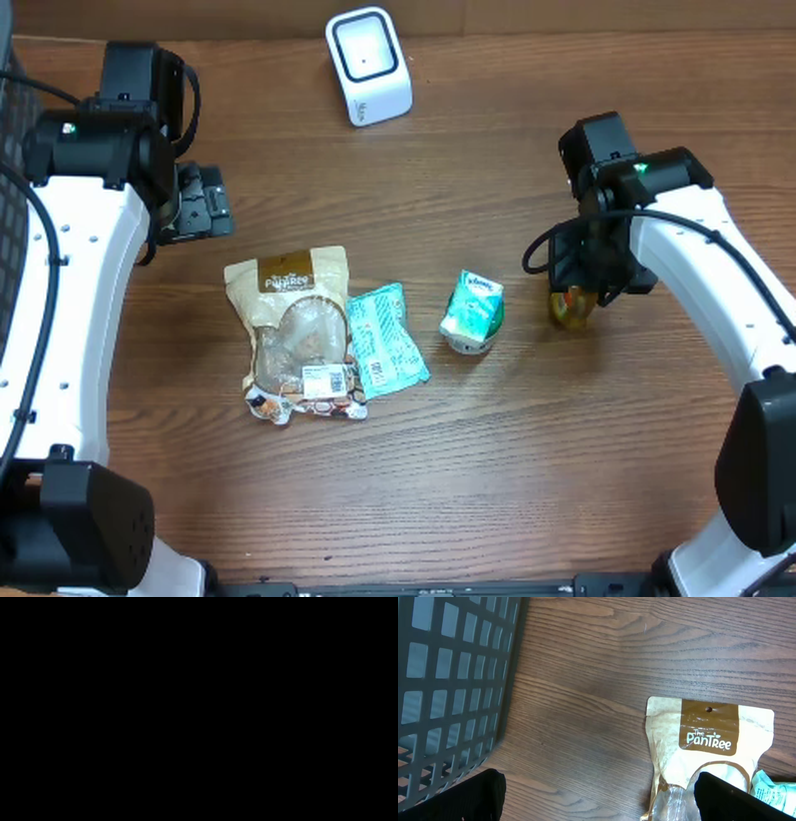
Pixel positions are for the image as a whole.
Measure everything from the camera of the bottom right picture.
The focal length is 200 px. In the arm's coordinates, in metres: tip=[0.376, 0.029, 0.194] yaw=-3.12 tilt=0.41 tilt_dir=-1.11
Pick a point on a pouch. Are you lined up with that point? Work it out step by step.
Pouch: pixel (709, 740)
Spot straight below the gripper: (622, 721)
Offset right in the image ≈ 0.110 m
Offset up in the image ≈ -0.015 m
Image right, in the arm's axes = (cos(yaw), sin(yaw)) = (cos(-3.12), sin(-3.12)) = (-1.000, -0.022)
Image up, in the arm's axes = (-sin(yaw), cos(yaw)) = (0.022, -1.000)
Move = offset right × image right + offset up × image up = 0.110 × (-1.000, -0.022) + (-0.015) × (0.022, -1.000) = (-0.110, 0.013) m
Goal = tip + move = (0.376, 0.029) + (-0.110, 0.013) = (0.266, 0.042) m
Length of the move = √((-0.110)² + 0.013²) = 0.111 m
Lined up (within 0.02 m)? 0.111 ≥ 0.02, so no
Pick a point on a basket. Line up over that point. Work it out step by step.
Basket: pixel (454, 690)
Spot straight below the gripper: (622, 721)
Offset right in the image ≈ -0.150 m
Offset up in the image ≈ 0.041 m
Image right, in the arm's axes = (cos(yaw), sin(yaw)) = (cos(-3.12), sin(-3.12)) = (-1.000, -0.022)
Image up, in the arm's axes = (-sin(yaw), cos(yaw)) = (0.022, -1.000)
Move = offset right × image right + offset up × image up = -0.150 × (-1.000, -0.022) + 0.041 × (0.022, -1.000) = (0.151, -0.038) m
Goal = tip + move = (0.376, 0.029) + (0.151, -0.038) = (0.527, -0.009) m
Length of the move = √(0.151² + (-0.038)²) = 0.156 m
Already lined up (within 0.02 m)? 0.156 ≥ 0.02, so no
